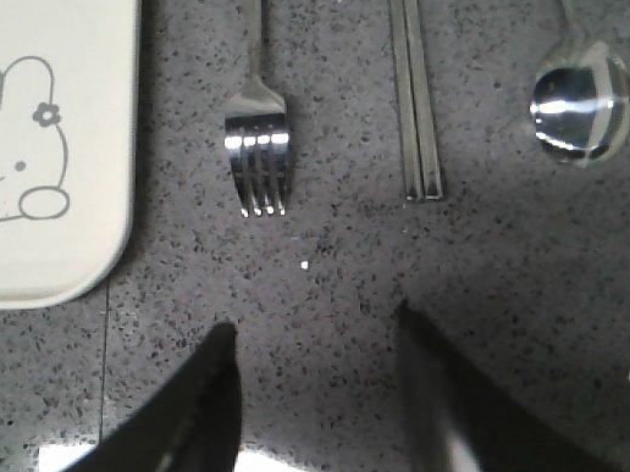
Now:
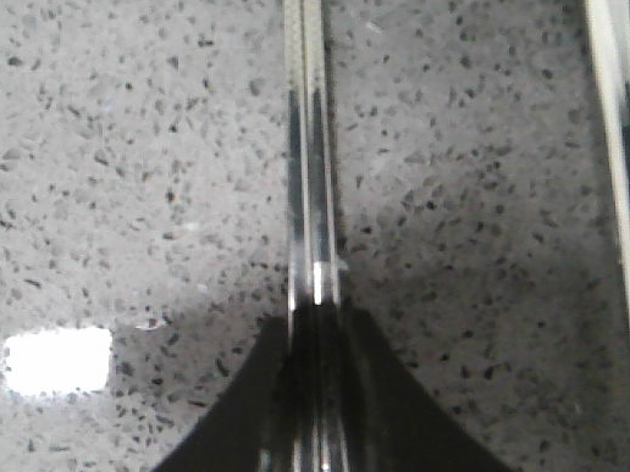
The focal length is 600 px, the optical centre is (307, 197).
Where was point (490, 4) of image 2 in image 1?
out of view
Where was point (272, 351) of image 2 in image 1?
on the gripper
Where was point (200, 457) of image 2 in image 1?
on the gripper
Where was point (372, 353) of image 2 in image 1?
on the gripper
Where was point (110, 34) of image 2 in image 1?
out of view
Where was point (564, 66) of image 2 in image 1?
out of view
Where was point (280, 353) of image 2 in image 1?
on the gripper
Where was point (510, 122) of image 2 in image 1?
out of view
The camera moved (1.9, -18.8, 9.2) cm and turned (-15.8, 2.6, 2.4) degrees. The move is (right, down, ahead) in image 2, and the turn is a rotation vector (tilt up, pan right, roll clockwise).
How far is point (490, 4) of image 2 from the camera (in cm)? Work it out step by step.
Same point in image 1: out of view, so can't triangulate
Depth by eye ≈ 12.2 cm
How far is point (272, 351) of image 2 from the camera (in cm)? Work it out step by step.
Same point in image 1: it moves with the camera, so can't triangulate
Depth by eye ≈ 9.8 cm
